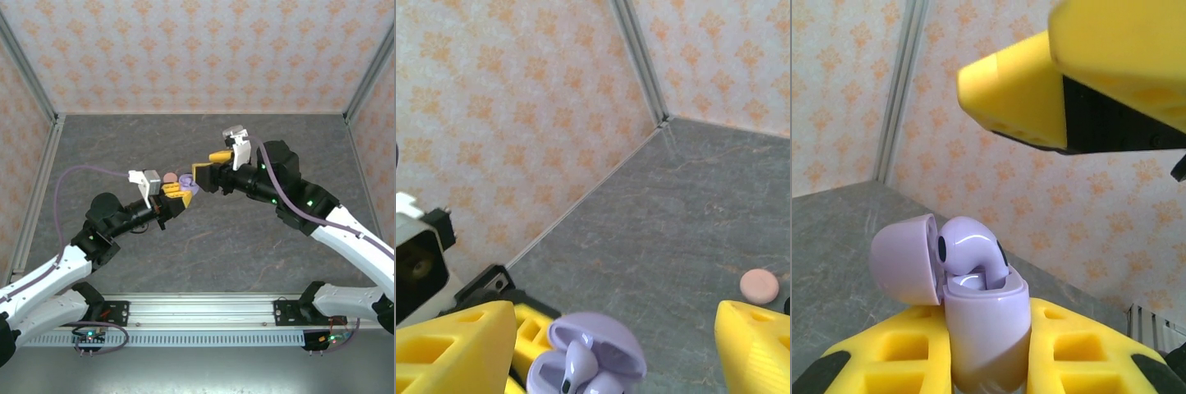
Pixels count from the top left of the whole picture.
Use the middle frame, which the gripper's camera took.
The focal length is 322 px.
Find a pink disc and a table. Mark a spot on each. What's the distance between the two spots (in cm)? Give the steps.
Pink disc: at (759, 285), depth: about 43.5 cm
Table: at (742, 205), depth: about 56.5 cm
Difference across the image: about 10.8 cm
Depth difference = 56.5 - 43.5 = 13.0 cm
Total distance = sqrt(difference across the image^2 + depth difference^2) = sqrt(10.8^2 + 13.0^2) = 16.9 cm
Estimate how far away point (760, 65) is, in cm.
60.8
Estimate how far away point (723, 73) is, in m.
0.686
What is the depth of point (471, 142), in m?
0.645
